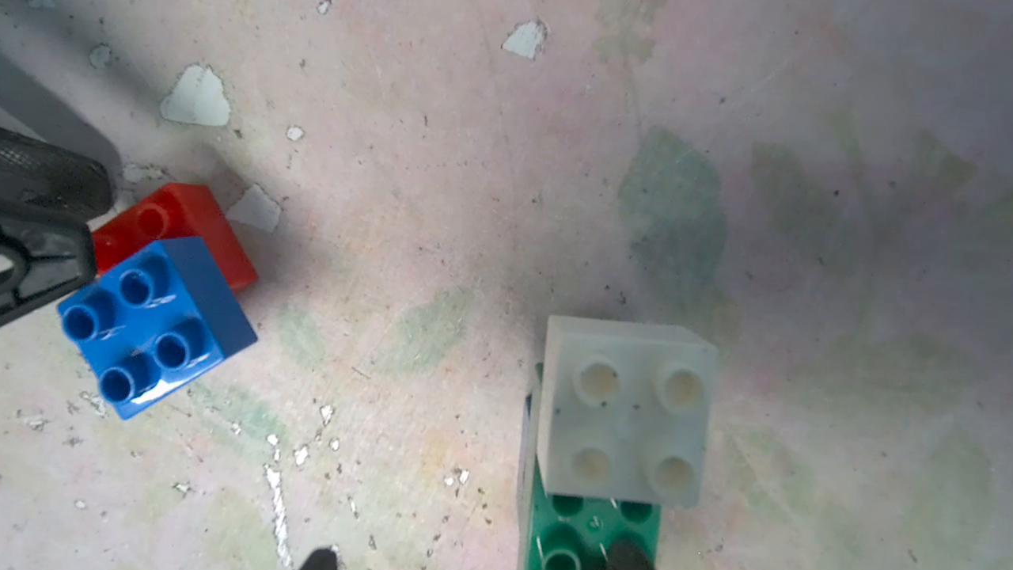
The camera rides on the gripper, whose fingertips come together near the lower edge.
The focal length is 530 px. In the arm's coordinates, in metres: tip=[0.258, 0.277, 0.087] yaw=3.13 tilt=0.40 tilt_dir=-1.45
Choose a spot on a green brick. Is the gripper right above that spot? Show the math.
Green brick: at (577, 528)
Where the gripper would land: (476, 414)
Offset right in the picture: about 0.025 m
Offset up in the picture: about -0.013 m
Picture right, in the arm's axes = (cos(yaw), sin(yaw)) = (cos(3.13), sin(3.13)) = (-1.000, 0.012)
Picture up, in the arm's axes = (-sin(yaw), cos(yaw)) = (-0.012, -1.000)
Move = offset right * picture right + offset up * picture up = 0.025 * (-1.000, 0.012) + (-0.013) * (-0.012, -1.000) = (-0.025, 0.013) m
New position = tip + move = (0.258, 0.277) + (-0.025, 0.013) = (0.233, 0.290) m
Distance to move = sqrt((-0.025)^2 + 0.013^2) = 0.028 m
Lined up (within 0.02 m)? 0.028 >= 0.02, so no
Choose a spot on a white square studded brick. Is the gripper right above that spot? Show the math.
White square studded brick: at (624, 402)
Where the gripper would land: (476, 414)
Offset right in the picture: about 0.031 m
Offset up in the picture: about 0.023 m
Picture right, in the arm's axes = (cos(yaw), sin(yaw)) = (cos(3.13), sin(3.13)) = (-1.000, 0.012)
Picture up, in the arm's axes = (-sin(yaw), cos(yaw)) = (-0.012, -1.000)
Move = offset right * picture right + offset up * picture up = 0.031 * (-1.000, 0.012) + 0.023 * (-0.012, -1.000) = (-0.031, -0.023) m
New position = tip + move = (0.258, 0.277) + (-0.031, -0.023) = (0.227, 0.254) m
Distance to move = sqrt((-0.031)^2 + (-0.023)^2) = 0.039 m
Lined up (within 0.02 m)? 0.039 >= 0.02, so no
